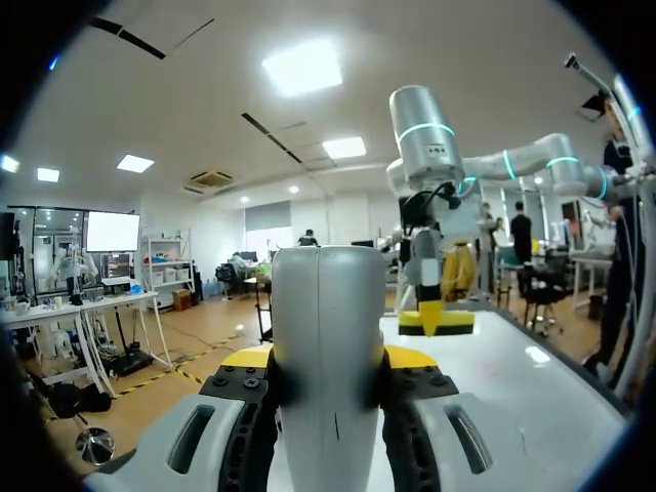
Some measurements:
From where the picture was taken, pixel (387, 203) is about 4.72 m away.
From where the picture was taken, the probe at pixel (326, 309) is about 0.07 m away.
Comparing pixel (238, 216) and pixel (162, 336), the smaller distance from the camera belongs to pixel (162, 336).
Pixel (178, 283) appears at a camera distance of 3.82 m.
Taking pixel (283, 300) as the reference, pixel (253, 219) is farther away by 5.41 m.
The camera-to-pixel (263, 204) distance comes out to 5.43 m.
